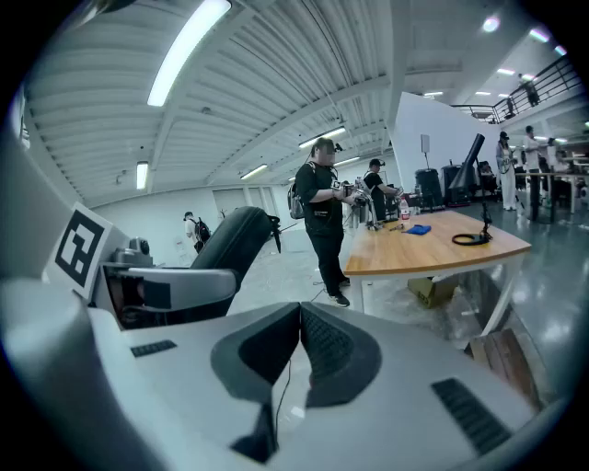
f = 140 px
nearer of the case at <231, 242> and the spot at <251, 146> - The case at <231, 242>
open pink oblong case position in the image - Not in frame
